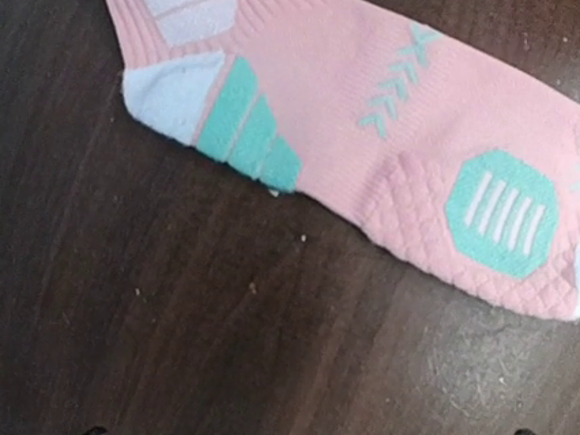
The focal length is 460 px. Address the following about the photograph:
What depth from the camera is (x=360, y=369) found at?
0.594ft

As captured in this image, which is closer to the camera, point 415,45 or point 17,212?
point 415,45

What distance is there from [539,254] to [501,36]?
0.096 metres

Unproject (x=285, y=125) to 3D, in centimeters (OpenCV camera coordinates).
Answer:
(-0.2, -3.5, 17.4)

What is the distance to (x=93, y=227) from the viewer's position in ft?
0.616

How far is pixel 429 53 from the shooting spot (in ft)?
0.553

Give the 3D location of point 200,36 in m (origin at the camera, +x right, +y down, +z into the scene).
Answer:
(-0.036, -0.072, 0.170)

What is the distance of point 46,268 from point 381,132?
0.158 metres

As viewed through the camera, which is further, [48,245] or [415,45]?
[48,245]

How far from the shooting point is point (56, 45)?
0.619 ft

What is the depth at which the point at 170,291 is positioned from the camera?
18.6cm

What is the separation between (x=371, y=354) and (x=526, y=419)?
0.271 ft

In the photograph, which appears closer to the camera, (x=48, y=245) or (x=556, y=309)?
(x=556, y=309)

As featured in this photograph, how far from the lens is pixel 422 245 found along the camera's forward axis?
167 mm

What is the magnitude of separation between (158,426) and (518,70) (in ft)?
0.716

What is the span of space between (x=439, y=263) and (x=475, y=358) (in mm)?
50

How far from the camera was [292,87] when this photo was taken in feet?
0.572

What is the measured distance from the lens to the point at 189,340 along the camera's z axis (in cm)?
18.5

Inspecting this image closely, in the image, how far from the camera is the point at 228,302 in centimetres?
18.4

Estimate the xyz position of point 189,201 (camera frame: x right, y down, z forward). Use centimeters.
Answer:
(-4.1, -0.6, 18.5)

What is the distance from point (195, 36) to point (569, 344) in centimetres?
20.9
